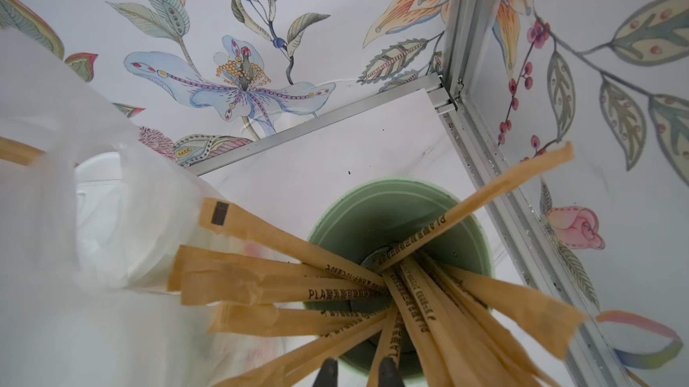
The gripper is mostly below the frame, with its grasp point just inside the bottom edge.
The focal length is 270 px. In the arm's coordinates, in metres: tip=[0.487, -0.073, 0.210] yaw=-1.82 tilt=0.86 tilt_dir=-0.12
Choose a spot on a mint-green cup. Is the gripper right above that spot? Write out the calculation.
Mint-green cup: at (382, 212)
Where the gripper would land: (370, 365)
Offset right in the image ≈ 0.006 m
Offset up in the image ≈ 0.092 m
Image right, in the arm's axes = (cos(yaw), sin(yaw)) = (cos(-1.82), sin(-1.82)) = (-0.247, -0.969)
Image up, in the arm's axes = (-sin(yaw), cos(yaw)) = (0.969, -0.247)
Move = offset right × image right + offset up × image up = 0.006 × (-0.247, -0.969) + 0.092 × (0.969, -0.247) = (0.088, -0.029) m
Goal = tip + move = (0.487, -0.073) + (0.088, -0.029) = (0.575, -0.102) m
Distance to move = √(0.088² + (-0.029)²) = 0.093 m
Lined up (within 0.02 m)? 0.093 ≥ 0.02, so no
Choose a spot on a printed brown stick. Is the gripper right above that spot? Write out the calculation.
Printed brown stick: at (225, 218)
Where the gripper would land: (370, 365)
Offset right in the image ≈ -0.057 m
Offset up in the image ≈ 0.056 m
Image right, in the arm's axes = (cos(yaw), sin(yaw)) = (cos(-1.82), sin(-1.82)) = (-0.247, -0.969)
Image up, in the arm's axes = (-sin(yaw), cos(yaw)) = (0.969, -0.247)
Move = offset right × image right + offset up × image up = -0.057 × (-0.247, -0.969) + 0.056 × (0.969, -0.247) = (0.068, 0.041) m
Goal = tip + move = (0.487, -0.073) + (0.068, 0.041) = (0.555, -0.032) m
Distance to move = √(0.068² + 0.041²) = 0.079 m
Lined up (within 0.02 m)? 0.079 ≥ 0.02, so no
